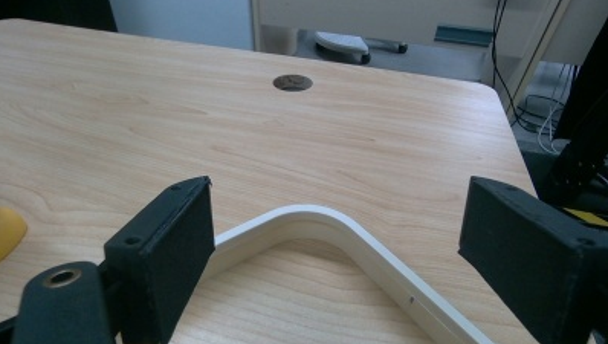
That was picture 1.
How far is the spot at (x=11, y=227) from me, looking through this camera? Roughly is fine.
~21 cm.
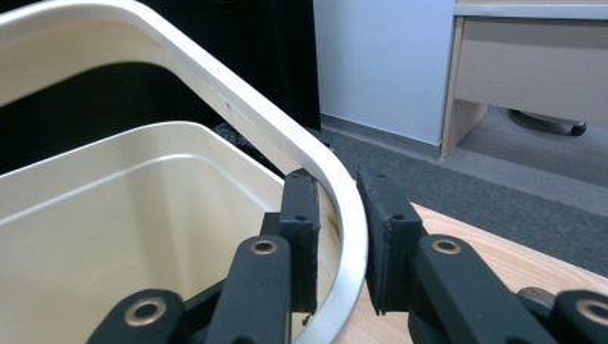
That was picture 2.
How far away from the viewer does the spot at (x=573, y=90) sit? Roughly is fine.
~115 cm.
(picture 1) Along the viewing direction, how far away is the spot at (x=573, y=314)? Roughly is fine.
~7 cm.
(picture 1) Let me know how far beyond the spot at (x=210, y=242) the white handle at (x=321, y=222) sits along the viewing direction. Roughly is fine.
~11 cm.
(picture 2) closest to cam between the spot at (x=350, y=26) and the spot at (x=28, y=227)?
The spot at (x=28, y=227).
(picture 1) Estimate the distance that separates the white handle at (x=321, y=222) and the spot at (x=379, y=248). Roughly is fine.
~4 cm.
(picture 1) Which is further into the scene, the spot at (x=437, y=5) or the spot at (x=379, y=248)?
The spot at (x=437, y=5).
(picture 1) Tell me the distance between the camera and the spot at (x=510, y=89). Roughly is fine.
~135 cm.
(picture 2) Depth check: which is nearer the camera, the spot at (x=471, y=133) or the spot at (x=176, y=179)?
The spot at (x=176, y=179).
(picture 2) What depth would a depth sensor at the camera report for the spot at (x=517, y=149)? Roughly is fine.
~161 cm.
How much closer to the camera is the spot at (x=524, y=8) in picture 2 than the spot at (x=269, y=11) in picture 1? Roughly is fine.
36 cm.
